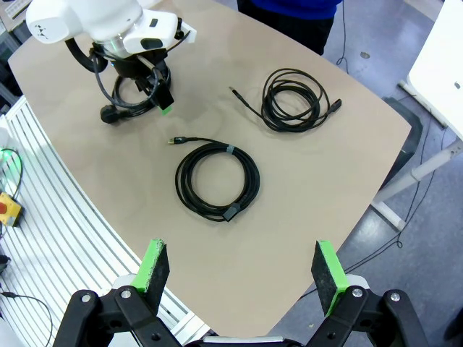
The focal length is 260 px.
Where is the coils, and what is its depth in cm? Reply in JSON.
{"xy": [218, 177], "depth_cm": 47.7}
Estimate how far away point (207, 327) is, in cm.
52.4
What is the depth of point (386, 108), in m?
0.52
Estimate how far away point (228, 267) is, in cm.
42.7
